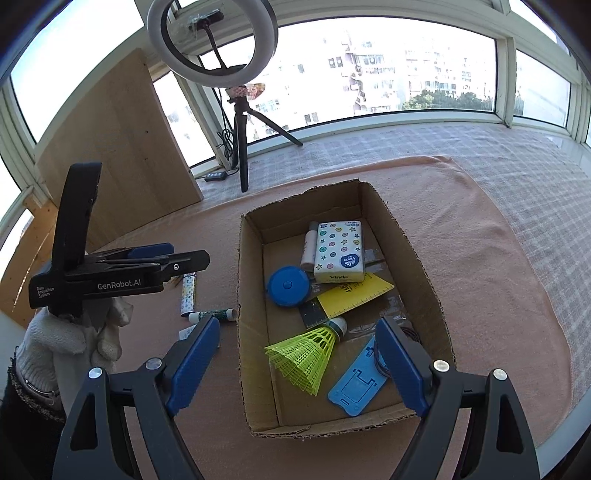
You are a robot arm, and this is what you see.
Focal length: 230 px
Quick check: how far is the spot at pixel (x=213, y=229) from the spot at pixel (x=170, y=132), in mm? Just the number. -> 239
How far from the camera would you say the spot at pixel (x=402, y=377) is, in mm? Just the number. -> 75
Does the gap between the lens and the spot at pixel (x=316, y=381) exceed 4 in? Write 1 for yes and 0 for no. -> 1
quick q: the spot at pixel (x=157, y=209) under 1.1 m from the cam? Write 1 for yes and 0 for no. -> 1
